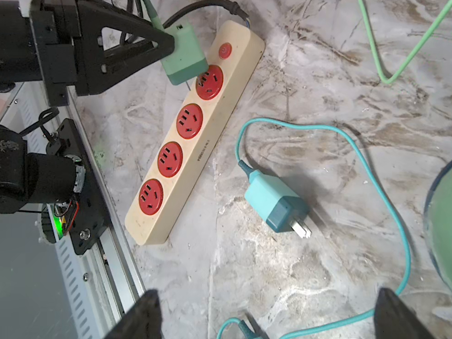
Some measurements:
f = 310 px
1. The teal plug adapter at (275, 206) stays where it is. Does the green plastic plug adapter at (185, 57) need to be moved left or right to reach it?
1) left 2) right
2) right
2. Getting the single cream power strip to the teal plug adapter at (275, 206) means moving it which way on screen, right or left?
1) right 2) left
1) right
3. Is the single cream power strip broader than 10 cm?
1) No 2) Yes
1) No
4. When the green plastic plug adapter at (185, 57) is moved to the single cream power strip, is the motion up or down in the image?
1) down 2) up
1) down
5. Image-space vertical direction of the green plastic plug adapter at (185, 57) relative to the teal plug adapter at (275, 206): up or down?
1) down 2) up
2) up
